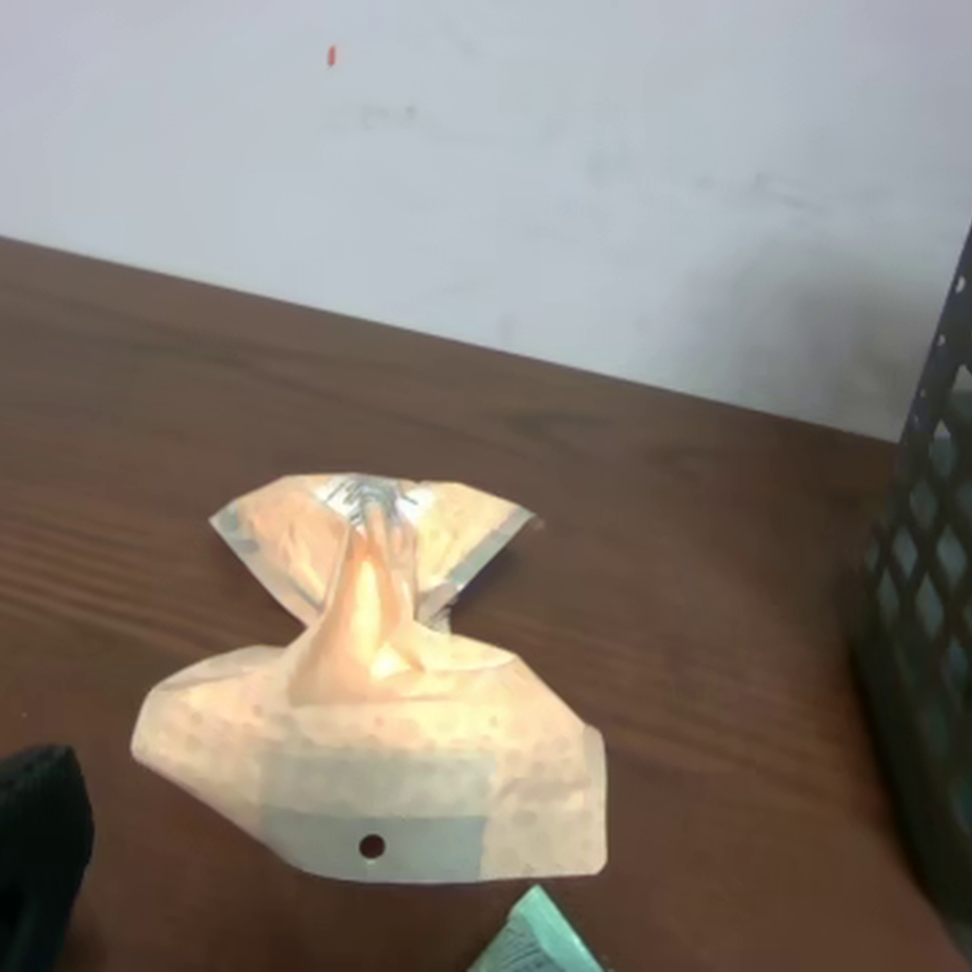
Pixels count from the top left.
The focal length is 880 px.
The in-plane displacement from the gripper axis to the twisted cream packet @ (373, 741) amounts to 37 millimeters left and 109 millimeters down.
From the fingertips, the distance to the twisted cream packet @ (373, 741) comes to 172 millimeters.
